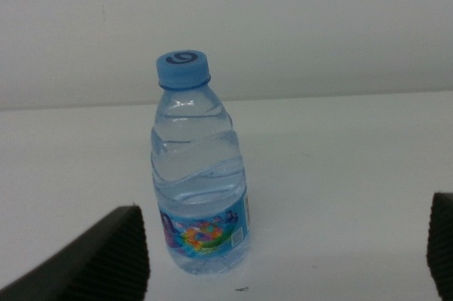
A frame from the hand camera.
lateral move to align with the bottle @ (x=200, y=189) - left by 0.05 m
